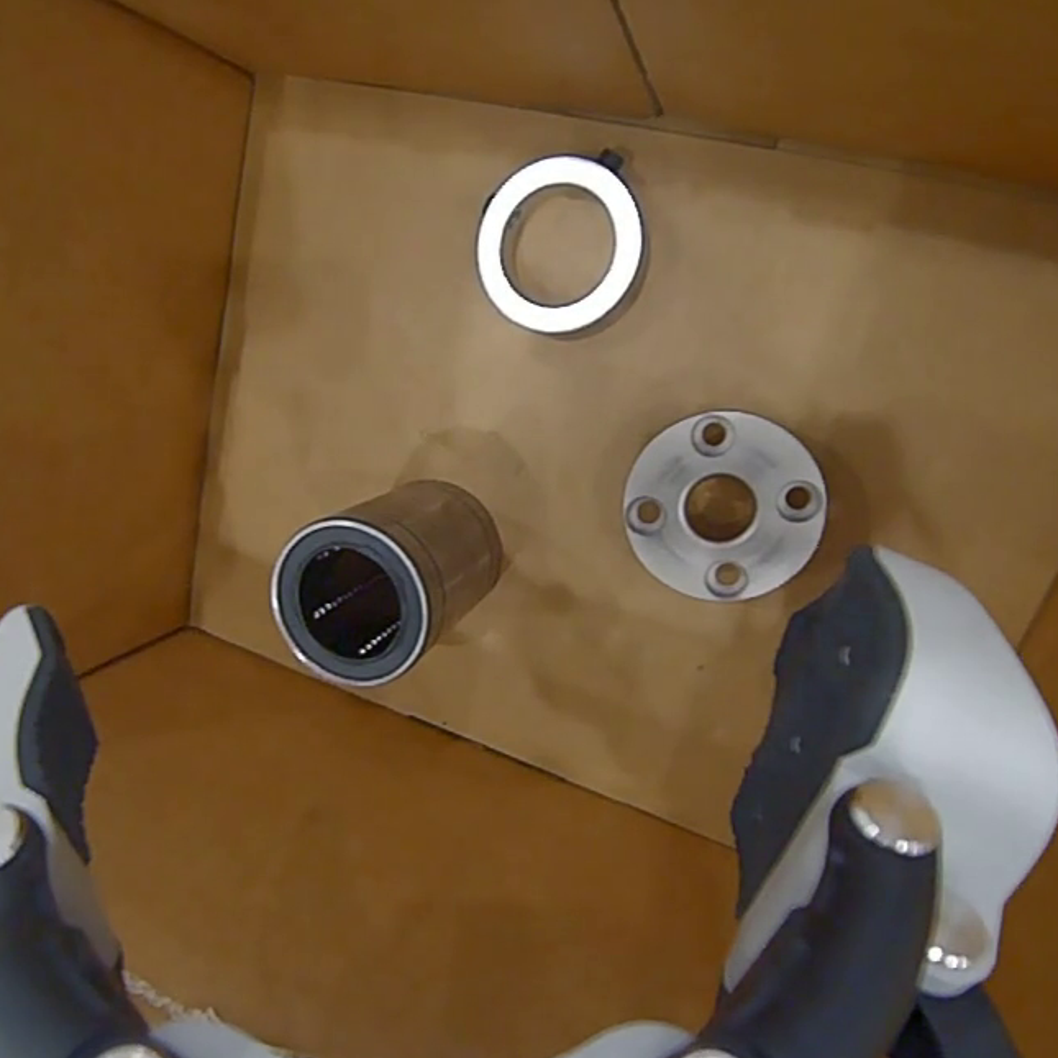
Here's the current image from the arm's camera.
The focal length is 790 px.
> What width must the gripper clear to close on the round flange seen at (722, 494)? Give it in cm. Return JSON.
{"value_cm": 5.8}
> I'd like the distance from the camera to the round flange seen at (722, 494). Give it in cm. Return JSON.
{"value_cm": 23.1}
